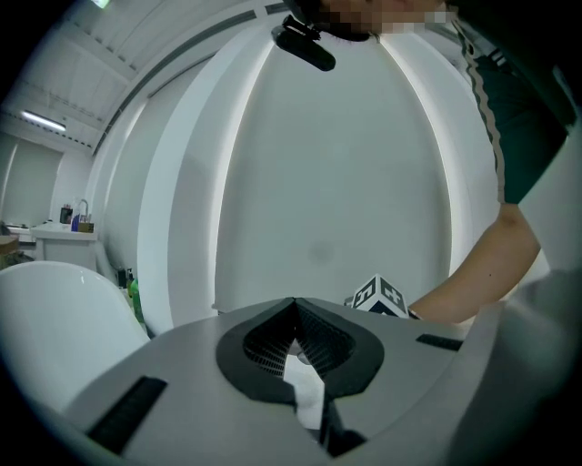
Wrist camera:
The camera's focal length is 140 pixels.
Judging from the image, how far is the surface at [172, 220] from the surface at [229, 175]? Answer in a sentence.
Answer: A string stretched from the surface at [172, 220] to the surface at [229, 175] would measure 25.4 centimeters.
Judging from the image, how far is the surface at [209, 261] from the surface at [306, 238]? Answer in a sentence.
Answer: A string stretched from the surface at [209, 261] to the surface at [306, 238] would measure 31.7 centimeters.
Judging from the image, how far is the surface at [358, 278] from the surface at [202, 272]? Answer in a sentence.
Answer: A string stretched from the surface at [358, 278] to the surface at [202, 272] would measure 46.7 centimeters.
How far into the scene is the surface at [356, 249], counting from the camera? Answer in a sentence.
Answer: The distance from the camera to the surface at [356, 249] is 35.9 centimeters.
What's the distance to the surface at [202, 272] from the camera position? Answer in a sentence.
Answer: The camera sees the surface at [202, 272] at a depth of 37.7 centimeters.
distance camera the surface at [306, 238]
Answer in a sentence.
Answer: The estimated depth of the surface at [306, 238] from the camera is 38.7 centimeters.
